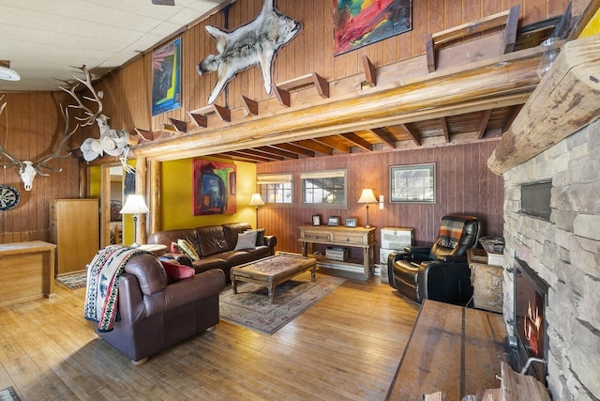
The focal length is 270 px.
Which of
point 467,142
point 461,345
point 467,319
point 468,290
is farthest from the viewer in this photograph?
point 467,142

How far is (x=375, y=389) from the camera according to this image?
2016mm

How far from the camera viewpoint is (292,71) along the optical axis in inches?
113

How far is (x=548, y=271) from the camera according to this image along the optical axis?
4.19ft

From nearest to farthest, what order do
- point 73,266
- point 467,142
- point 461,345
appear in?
1. point 461,345
2. point 467,142
3. point 73,266

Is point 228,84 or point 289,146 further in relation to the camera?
point 289,146

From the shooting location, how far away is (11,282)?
3.67 meters

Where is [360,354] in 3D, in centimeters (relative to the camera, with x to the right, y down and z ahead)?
(54, 138, 245)

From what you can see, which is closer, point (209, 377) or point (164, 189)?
point (209, 377)

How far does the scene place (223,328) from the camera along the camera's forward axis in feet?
9.73

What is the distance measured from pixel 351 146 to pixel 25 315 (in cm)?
533

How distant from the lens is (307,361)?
93.0 inches

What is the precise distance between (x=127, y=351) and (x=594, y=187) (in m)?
3.09

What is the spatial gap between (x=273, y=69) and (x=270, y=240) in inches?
132

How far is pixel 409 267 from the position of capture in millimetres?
3658

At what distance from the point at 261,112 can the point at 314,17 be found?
1082 millimetres

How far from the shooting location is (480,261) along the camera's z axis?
293 centimetres

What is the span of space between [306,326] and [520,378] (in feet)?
6.74

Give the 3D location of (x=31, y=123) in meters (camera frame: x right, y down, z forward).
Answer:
(-4.89, -1.40, 4.97)

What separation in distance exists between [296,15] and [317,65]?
628 mm

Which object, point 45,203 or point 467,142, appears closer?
point 467,142

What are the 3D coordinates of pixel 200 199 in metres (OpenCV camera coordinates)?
(-1.96, -0.02, 5.36)

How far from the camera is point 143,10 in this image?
3193 mm
